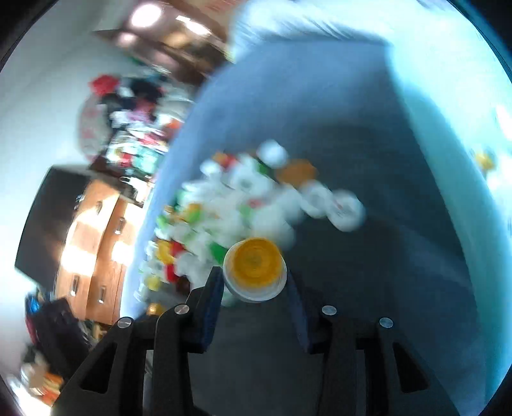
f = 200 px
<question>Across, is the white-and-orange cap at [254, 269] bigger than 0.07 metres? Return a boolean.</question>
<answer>false</answer>
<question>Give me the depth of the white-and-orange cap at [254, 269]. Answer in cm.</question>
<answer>11 centimetres</answer>
